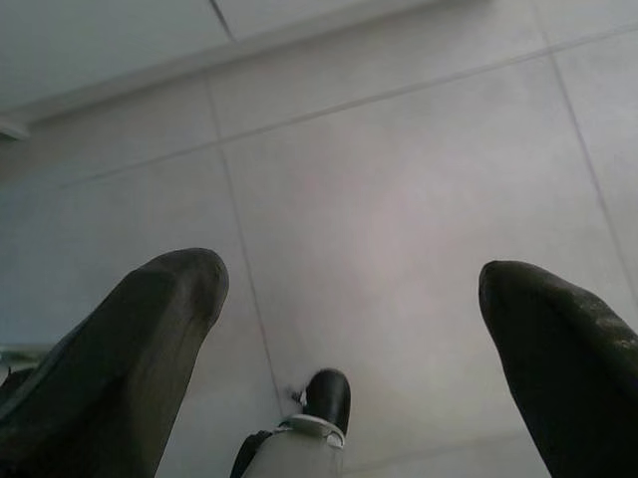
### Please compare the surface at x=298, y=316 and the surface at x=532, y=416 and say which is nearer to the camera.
surface at x=532, y=416

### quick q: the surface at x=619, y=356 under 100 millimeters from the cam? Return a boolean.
True

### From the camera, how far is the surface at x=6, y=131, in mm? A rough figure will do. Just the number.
764

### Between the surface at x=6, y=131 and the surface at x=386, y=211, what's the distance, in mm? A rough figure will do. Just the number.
727

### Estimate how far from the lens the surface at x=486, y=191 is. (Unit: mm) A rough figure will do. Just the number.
648

